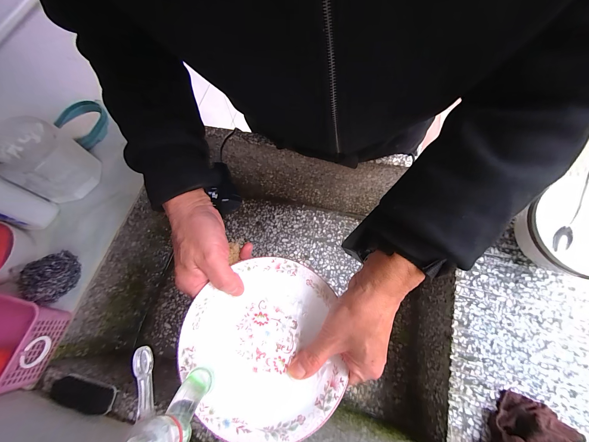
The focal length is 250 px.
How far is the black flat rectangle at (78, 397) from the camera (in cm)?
33.3
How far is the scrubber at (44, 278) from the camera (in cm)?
36.4
